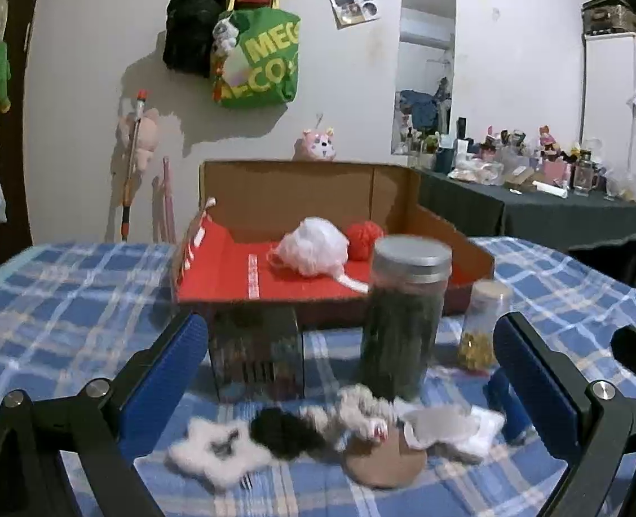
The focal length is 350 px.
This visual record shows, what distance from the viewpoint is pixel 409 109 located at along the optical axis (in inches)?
54.87

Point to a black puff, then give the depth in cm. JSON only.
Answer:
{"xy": [284, 430], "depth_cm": 20.5}

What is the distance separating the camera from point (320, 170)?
1.805ft

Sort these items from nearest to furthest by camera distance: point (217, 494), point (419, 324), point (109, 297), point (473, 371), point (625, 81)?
point (217, 494), point (419, 324), point (473, 371), point (109, 297), point (625, 81)

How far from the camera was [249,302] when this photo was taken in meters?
0.323

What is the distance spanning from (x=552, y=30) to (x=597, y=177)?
967mm

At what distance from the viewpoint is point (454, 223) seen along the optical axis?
1145mm

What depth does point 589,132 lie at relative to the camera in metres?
1.527

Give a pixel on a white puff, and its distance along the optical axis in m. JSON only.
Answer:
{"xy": [315, 245], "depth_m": 0.435}

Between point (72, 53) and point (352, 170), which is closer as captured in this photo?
point (352, 170)

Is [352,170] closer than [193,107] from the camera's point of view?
Yes

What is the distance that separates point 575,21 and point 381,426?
2.443 m

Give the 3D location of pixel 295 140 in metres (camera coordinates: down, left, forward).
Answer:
(-0.476, 0.098, 1.362)

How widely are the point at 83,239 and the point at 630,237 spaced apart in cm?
248.6

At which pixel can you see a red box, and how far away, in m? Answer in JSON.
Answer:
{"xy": [307, 284], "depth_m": 0.442}

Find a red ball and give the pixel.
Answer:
(366, 240)

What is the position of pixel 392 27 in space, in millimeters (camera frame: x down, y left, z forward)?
(-988, -309, 1236)

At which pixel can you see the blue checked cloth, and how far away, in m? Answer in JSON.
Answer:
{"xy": [70, 306], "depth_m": 0.335}

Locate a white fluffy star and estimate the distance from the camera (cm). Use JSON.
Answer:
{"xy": [216, 453], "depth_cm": 20.4}

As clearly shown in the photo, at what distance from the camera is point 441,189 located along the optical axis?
1222 mm

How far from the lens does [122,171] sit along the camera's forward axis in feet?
4.144

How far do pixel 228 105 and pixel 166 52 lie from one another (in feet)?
1.077

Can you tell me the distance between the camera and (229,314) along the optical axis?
0.256m
